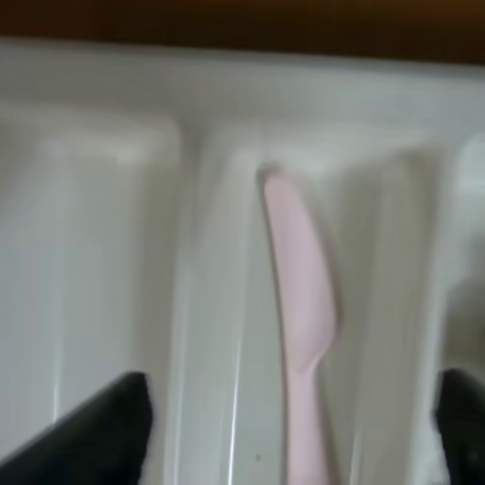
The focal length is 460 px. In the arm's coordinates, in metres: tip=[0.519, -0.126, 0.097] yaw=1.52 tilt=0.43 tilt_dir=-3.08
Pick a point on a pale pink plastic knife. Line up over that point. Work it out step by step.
Pale pink plastic knife: pixel (307, 302)
Going straight down, the gripper lands at: (307, 307)
Offset right in the image ≈ 0.000 m
Offset up in the image ≈ 0.002 m
Image right, in the arm's axes = (cos(yaw), sin(yaw)) = (cos(1.52), sin(1.52)) = (0.051, 0.999)
Image up, in the arm's axes = (-sin(yaw), cos(yaw)) = (-0.999, 0.051)
Move = offset right · image right + offset up · image up = 0.000 · (0.051, 0.999) + 0.002 · (-0.999, 0.051) = (-0.002, 0.000) m
Target = tip + move = (0.519, -0.126) + (-0.002, 0.000) = (0.517, -0.126) m
Length of the move = √((-0.002)² + 0.000²) = 0.002 m
Lined up already (within 0.02 m)? 0.002 < 0.02, so yes
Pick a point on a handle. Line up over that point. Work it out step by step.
Handle: pixel (307, 457)
Going straight down, the gripper lands at: (307, 307)
Offset right in the image ≈ 0.000 m
Offset up in the image ≈ -0.066 m
Image right, in the arm's axes = (cos(yaw), sin(yaw)) = (cos(1.52), sin(1.52)) = (0.051, 0.999)
Image up, in the arm's axes = (-sin(yaw), cos(yaw)) = (-0.999, 0.051)
Move = offset right · image right + offset up · image up = 0.000 · (0.051, 0.999) + (-0.066) · (-0.999, 0.051) = (0.066, -0.003) m
Target = tip + move = (0.519, -0.126) + (0.066, -0.003) = (0.585, -0.129) m
Length of the move = √(0.066² + (-0.003)²) = 0.066 m
Lined up already (within 0.02 m)? 0.066 ≥ 0.02, so no
